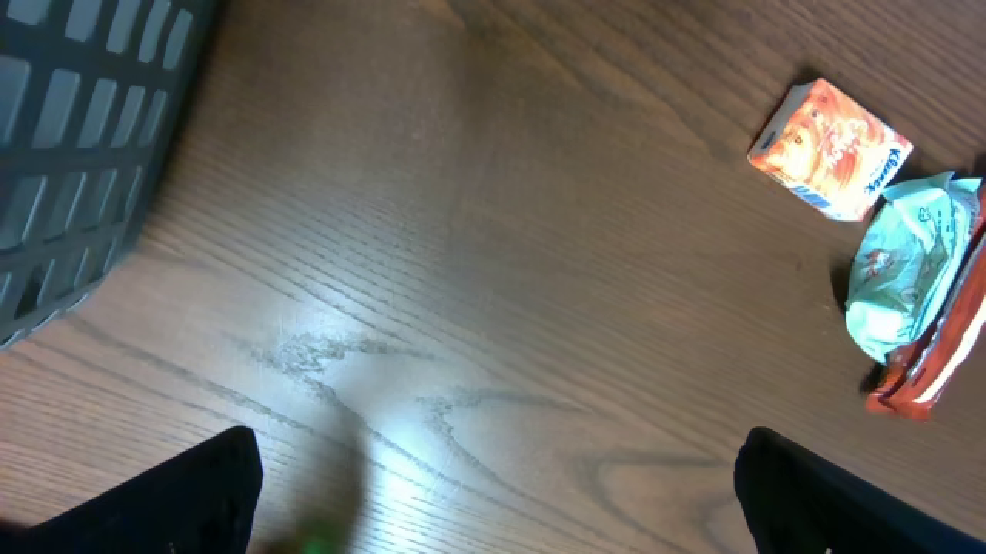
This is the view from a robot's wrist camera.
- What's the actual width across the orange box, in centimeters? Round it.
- 7 cm.
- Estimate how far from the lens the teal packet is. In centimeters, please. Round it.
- 30 cm.
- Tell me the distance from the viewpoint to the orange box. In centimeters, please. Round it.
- 28 cm.
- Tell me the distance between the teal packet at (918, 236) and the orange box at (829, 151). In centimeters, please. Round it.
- 8 cm.
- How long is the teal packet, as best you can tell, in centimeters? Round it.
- 12 cm.
